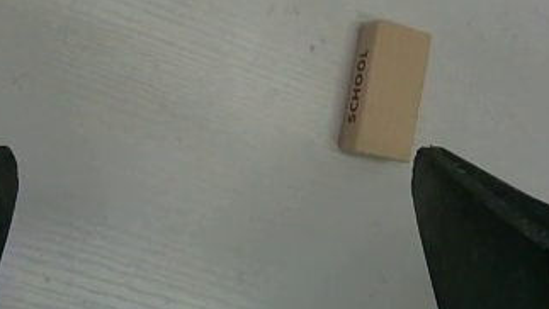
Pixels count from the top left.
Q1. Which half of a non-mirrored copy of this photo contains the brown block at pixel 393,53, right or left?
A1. right

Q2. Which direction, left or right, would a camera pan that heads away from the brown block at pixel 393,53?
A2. left

